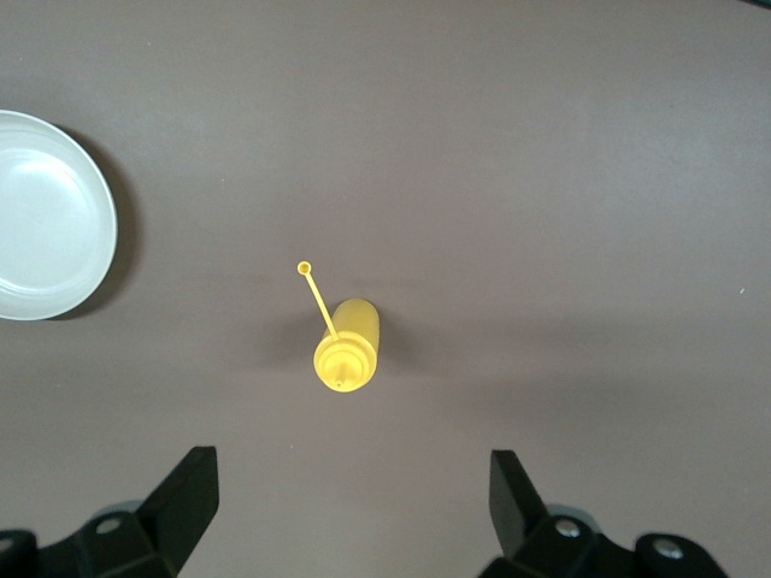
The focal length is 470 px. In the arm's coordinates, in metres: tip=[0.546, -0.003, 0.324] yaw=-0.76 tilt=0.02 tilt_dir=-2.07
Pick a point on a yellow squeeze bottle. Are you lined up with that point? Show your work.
Yellow squeeze bottle: pixel (346, 352)
Going straight down, the gripper lands at: (371, 322)
Error right in the picture ~ -0.018 m
Error up in the picture ~ -0.009 m
Picture right, in the arm's axes = (cos(yaw), sin(yaw)) = (cos(-0.76), sin(-0.76)) = (0.725, -0.689)
Picture up, in the arm's axes = (-sin(yaw), cos(yaw)) = (0.689, 0.725)
Move = error right * picture right + error up * picture up = -0.018 * (0.725, -0.689) + (-0.009) * (0.689, 0.725) = (-0.019, 0.006) m
New position = tip + move = (0.546, -0.003) + (-0.019, 0.006) = (0.527, 0.003) m
Distance to move = sqrt((-0.019)**2 + 0.006**2) = 0.01992 m
Lined up (within 0.02 m)? 0.01992 < 0.02, so yes
